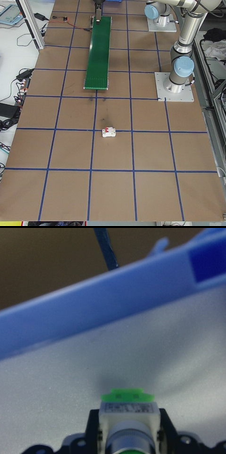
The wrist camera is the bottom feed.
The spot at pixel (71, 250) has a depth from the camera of 18 centimeters.
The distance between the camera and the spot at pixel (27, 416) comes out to 21 centimeters.
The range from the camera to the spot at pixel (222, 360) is 20 centimeters.
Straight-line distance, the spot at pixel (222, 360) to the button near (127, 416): 12 centimeters.
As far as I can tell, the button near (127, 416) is 13 centimeters from the camera.
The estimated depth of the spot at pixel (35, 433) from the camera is 21 centimeters.
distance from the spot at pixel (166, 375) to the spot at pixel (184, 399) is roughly 3 centimeters
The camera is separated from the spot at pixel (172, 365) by 20 centimeters.
